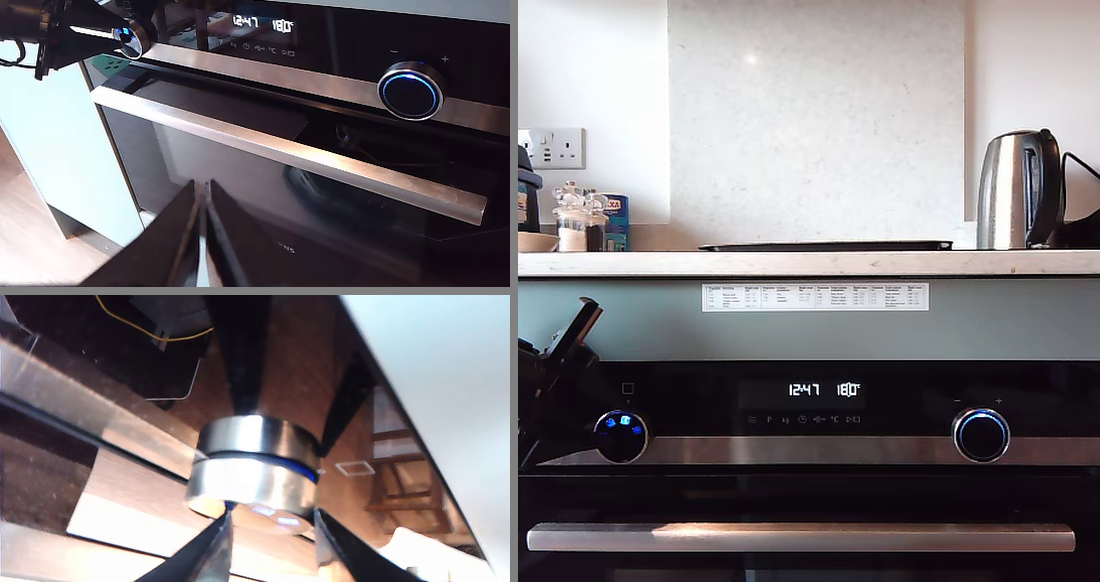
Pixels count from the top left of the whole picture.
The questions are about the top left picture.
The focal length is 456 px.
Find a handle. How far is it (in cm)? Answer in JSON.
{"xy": [289, 150], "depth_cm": 53.2}
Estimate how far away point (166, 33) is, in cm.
61.1
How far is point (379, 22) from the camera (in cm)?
43.2
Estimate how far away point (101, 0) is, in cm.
63.1
